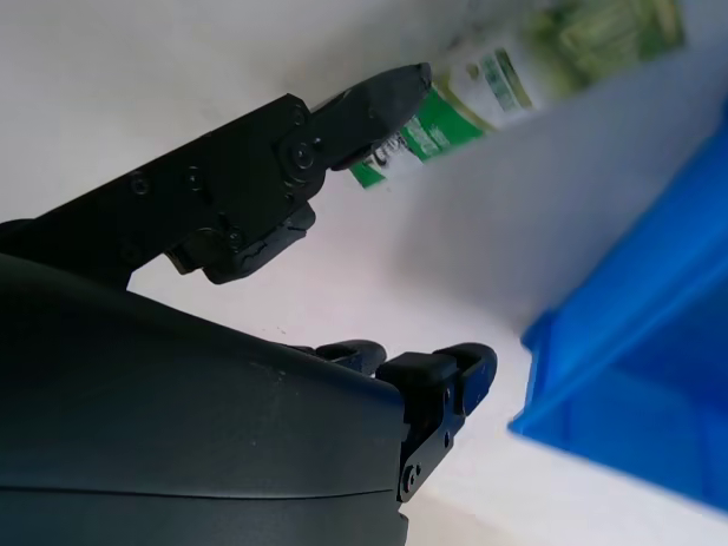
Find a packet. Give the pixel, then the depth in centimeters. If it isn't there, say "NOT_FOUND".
(540, 52), 16.3 cm
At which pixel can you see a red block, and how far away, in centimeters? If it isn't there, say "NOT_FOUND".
NOT_FOUND
